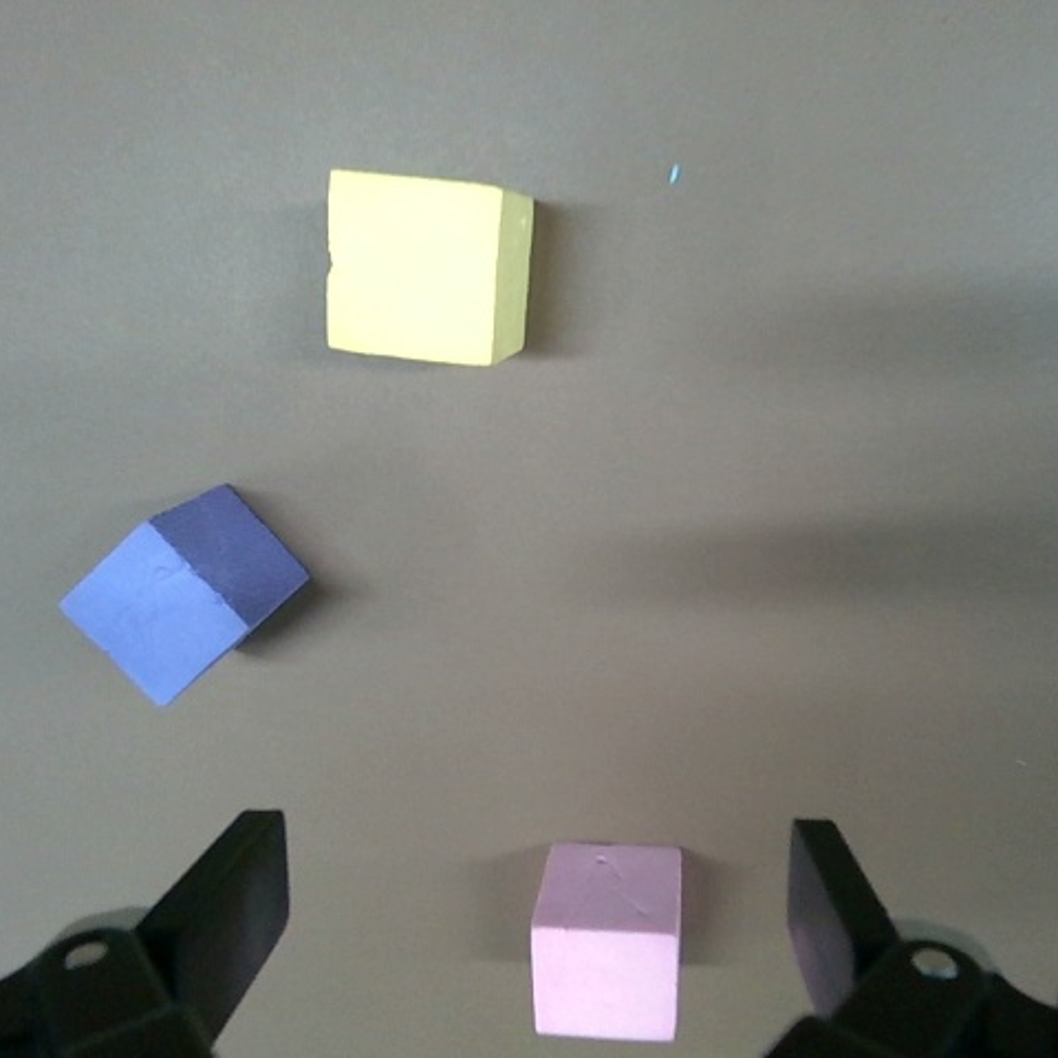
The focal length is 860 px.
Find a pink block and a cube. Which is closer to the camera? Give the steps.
Pink block: at (609, 898), depth ≈ 38.7 cm
Cube: at (426, 281), depth ≈ 28.9 cm
Comparison: 28.9 < 38.7
Closer: cube
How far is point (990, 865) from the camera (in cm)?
40.4
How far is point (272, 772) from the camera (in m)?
0.43
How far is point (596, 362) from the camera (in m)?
0.35
